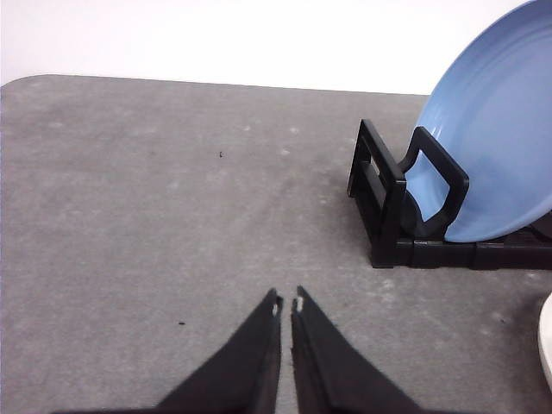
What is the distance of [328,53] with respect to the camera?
67.7cm

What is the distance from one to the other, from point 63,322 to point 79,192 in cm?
16.1

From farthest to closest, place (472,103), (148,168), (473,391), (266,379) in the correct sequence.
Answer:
(148,168) > (472,103) > (473,391) > (266,379)

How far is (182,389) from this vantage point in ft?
0.239

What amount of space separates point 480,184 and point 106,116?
46.5 cm

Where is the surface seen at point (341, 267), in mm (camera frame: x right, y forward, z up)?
(42, 308, -48)

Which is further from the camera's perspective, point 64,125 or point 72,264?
point 64,125

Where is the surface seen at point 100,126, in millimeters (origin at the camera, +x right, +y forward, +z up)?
(-239, 505, 103)

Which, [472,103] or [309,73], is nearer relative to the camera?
[472,103]

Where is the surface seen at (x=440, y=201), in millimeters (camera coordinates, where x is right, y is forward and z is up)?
(134, 345, 4)

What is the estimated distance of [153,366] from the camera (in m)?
0.225

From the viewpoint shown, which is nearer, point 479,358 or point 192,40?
point 479,358

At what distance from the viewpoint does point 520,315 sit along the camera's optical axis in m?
0.280

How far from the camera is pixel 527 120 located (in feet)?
1.001

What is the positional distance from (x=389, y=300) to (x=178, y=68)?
56.6cm

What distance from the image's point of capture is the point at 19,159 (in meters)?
0.417

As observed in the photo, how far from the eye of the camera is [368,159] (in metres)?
0.375

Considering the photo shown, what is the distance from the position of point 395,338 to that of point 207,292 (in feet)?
0.428

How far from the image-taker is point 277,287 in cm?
28.4

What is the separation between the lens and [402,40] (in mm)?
670

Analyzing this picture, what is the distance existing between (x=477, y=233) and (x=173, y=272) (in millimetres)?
224

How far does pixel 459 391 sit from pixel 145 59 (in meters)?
0.662

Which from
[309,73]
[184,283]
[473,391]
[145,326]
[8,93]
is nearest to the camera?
[473,391]
